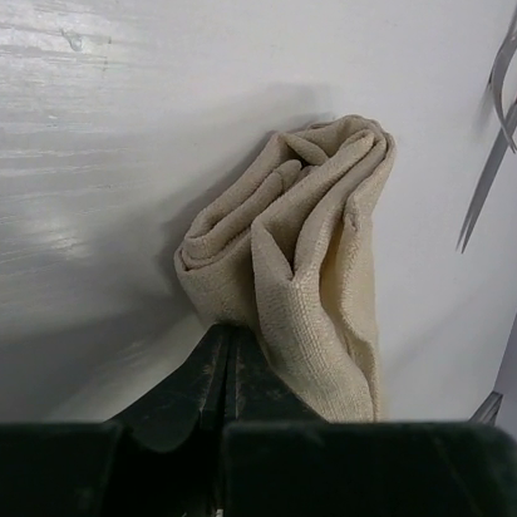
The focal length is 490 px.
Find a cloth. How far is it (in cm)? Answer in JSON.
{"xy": [274, 260], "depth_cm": 12.8}
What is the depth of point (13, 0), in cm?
9.6
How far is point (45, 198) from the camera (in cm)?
11.3
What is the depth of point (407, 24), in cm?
20.9
